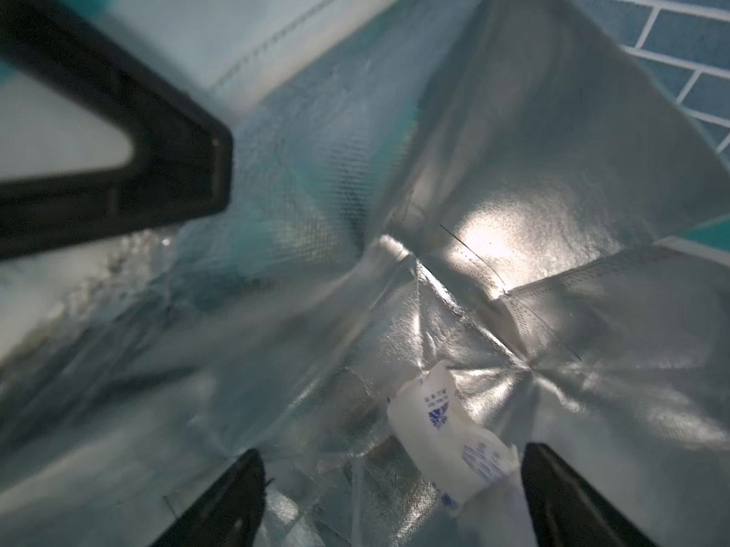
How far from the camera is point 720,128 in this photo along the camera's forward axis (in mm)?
323

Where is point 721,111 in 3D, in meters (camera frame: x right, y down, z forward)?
(0.393, -0.168, 0.314)

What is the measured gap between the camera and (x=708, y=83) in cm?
31.0

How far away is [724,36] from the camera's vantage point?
28.1 centimetres

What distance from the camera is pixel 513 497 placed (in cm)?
16.6

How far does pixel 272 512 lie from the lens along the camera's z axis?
8.36 inches

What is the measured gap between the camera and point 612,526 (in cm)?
5.7

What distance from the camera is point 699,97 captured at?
1.055ft

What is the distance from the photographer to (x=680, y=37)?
11.95 inches

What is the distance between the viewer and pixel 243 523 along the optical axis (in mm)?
78
